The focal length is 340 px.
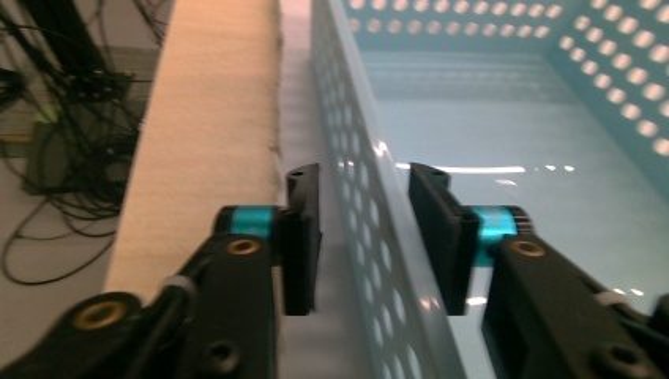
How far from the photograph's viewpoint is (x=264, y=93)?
0.245 m

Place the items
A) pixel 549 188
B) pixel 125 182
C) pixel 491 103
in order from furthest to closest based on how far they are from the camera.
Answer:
1. pixel 125 182
2. pixel 491 103
3. pixel 549 188

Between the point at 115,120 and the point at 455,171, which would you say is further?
the point at 115,120

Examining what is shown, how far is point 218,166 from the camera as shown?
8.03 inches

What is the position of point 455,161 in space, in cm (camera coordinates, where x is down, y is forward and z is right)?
(-1.7, 21.4, 7.5)

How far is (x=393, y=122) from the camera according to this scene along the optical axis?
22.8 centimetres

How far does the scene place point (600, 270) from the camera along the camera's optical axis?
179 mm

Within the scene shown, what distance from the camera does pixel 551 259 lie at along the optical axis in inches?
2.74

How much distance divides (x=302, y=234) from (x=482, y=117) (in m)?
0.201

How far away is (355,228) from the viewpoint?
151 millimetres

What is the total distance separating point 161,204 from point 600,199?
0.256 m

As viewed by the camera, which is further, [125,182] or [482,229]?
[125,182]

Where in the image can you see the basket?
(371, 237)

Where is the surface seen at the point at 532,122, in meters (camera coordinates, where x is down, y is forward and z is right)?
(-0.047, 0.241, 0.140)

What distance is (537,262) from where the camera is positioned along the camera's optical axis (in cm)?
6.9

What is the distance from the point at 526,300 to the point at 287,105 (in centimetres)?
18.6

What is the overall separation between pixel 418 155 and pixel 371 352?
11.9 centimetres

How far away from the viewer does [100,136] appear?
3.028ft
